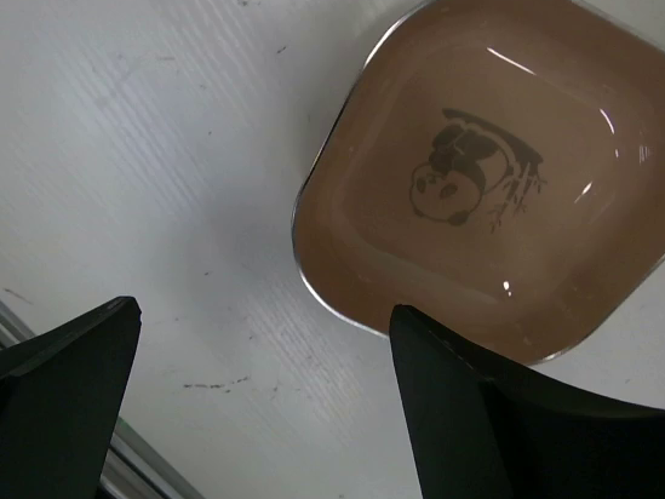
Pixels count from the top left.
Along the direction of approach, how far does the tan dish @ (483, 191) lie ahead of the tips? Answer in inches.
3.1 in
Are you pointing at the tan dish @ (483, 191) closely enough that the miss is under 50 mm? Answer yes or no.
No
